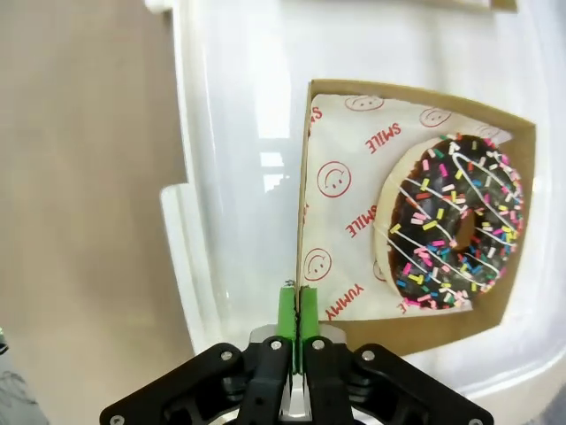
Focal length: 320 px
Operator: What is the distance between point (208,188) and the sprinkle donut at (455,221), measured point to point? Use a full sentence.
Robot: Measured in 3D, the distance from point (208,188) to the sprinkle donut at (455,221) is 13.5 centimeters.
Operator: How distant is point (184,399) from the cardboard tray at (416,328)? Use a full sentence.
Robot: Between the cardboard tray at (416,328) and point (184,399), the distance is 14.3 centimeters.
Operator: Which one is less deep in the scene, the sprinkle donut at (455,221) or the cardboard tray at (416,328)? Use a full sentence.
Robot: Of the sprinkle donut at (455,221) and the cardboard tray at (416,328), the lower depth value goes to the sprinkle donut.
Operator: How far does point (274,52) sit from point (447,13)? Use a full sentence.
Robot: The direct distance between point (447,13) and point (274,52) works out to 11.4 centimeters.
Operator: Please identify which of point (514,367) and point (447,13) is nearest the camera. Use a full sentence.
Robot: The nearer to the camera, of point (514,367) and point (447,13), is point (447,13).
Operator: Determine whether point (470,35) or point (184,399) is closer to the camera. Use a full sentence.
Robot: In the depth comparison of point (470,35) and point (184,399), the closer one is point (184,399).
